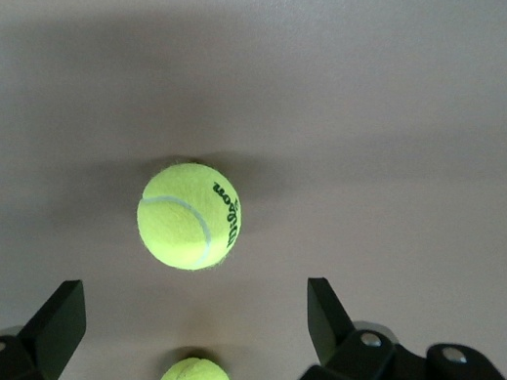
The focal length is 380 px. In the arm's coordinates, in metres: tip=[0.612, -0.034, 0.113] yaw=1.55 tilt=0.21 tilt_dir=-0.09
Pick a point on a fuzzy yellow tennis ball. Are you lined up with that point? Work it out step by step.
Fuzzy yellow tennis ball: at (190, 205)
Spot straight below the gripper: (203, 215)
Gap right in the picture ≈ -0.007 m
Gap up in the picture ≈ 0.005 m
Picture right, in the arm's axes = (cos(yaw), sin(yaw)) = (cos(1.55), sin(1.55)) = (0.021, 1.000)
Picture up, in the arm's axes = (-sin(yaw), cos(yaw)) = (-1.000, 0.021)
Move = gap right · picture right + gap up · picture up = -0.007 · (0.021, 1.000) + 0.005 · (-1.000, 0.021) = (-0.005, -0.007) m
Target = tip + move = (0.612, -0.034) + (-0.005, -0.007) = (0.607, -0.041) m
Length of the move = √((-0.005)² + (-0.007)²) = 0.009 m
Lined up (within 0.02 m)? 0.009 < 0.02, so yes
